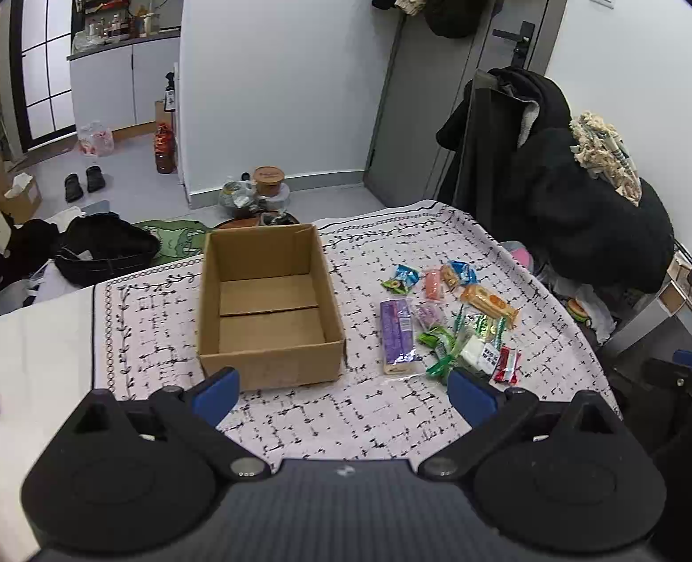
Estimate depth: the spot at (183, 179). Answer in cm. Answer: Estimated at 136.1 cm.
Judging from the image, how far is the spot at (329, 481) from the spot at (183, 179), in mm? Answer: About 1595 mm apart.
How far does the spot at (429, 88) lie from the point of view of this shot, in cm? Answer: About 119.0 cm.
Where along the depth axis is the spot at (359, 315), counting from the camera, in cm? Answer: It's 48.6 cm away.
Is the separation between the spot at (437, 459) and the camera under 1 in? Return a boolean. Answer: False
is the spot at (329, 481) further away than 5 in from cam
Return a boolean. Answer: False
